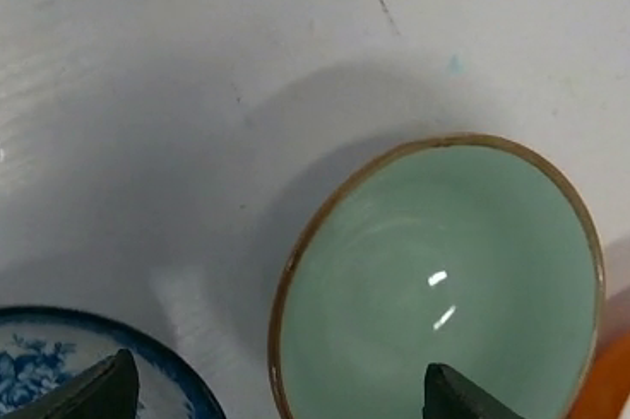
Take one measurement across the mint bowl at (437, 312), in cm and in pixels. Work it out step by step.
Physical size ≈ 11.7 cm
Edge pixels: (276, 406), (589, 219)
Size in the image = sqrt((589 - 276)^2 + (406 - 219)^2) = 365 px
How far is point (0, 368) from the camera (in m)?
0.20
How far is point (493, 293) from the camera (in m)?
0.25
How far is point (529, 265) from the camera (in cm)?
23.4
